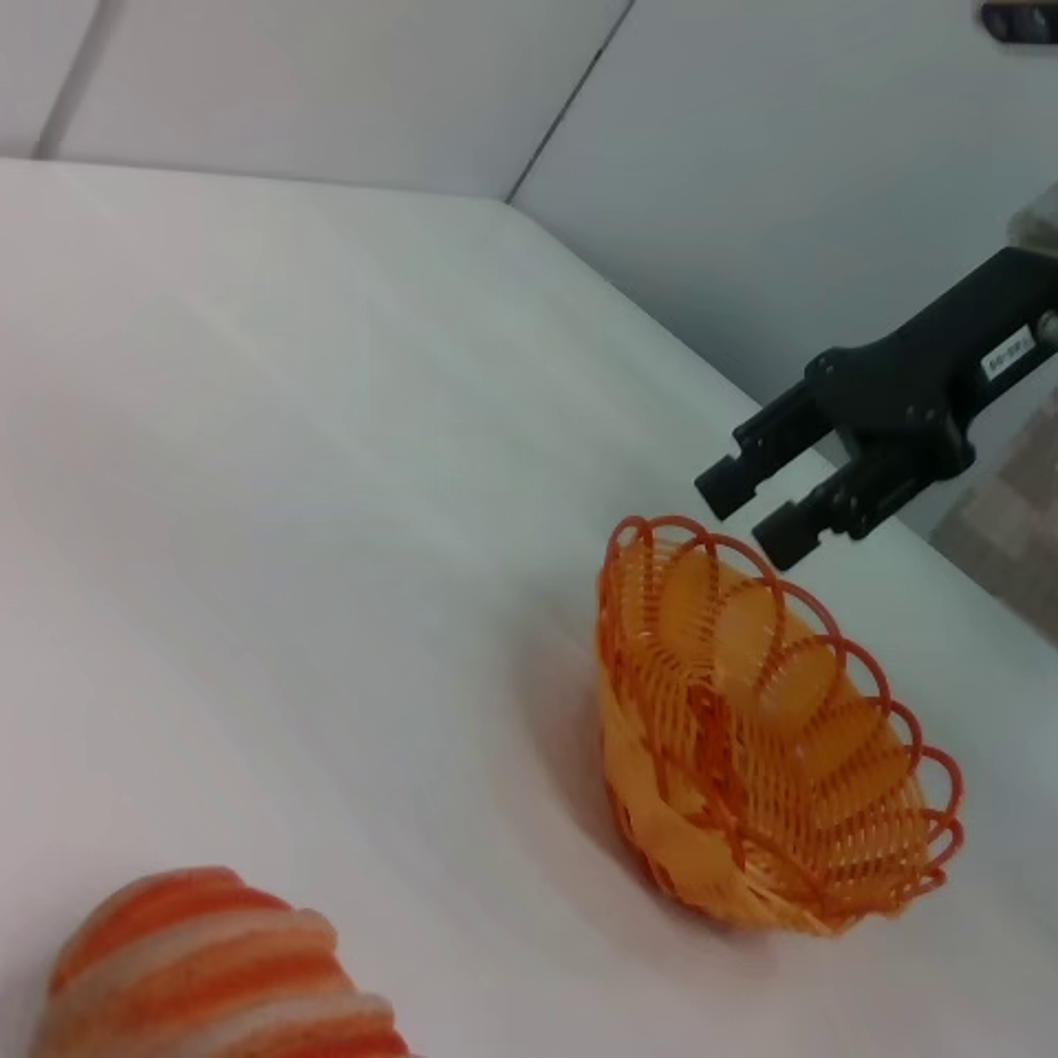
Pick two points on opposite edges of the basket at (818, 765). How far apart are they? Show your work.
True size ≈ 12.8 cm
Edges: (604, 568), (877, 914)
Size in the image = √((877 - 604)² + (914 - 568)²) = 441 px
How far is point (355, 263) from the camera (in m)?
0.618
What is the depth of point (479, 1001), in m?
0.308
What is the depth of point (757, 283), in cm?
83.0
